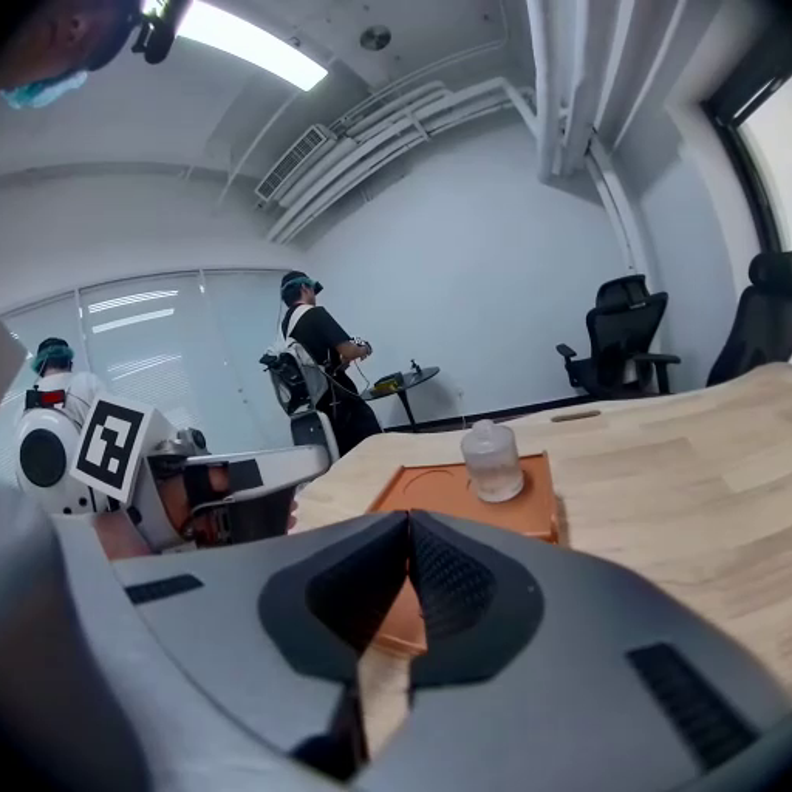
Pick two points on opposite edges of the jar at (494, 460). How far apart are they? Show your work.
True size ≈ 6.2 cm
Endpoints: (467, 466), (519, 455)
Size in pixels = √((519 - 467)² + (466 - 455)²) = 53 px
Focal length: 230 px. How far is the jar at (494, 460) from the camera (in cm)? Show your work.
Depth = focal length × true size / size in pixels = 230 × 6.2 / 53 = 26.9 cm
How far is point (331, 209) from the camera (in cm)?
221.8
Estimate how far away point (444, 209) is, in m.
1.773
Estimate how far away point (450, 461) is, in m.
0.525
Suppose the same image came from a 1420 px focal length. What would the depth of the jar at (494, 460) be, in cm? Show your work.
Depth = focal length × true size / size in pixels = 1420 × 6.2 / 53 = 166.1 cm
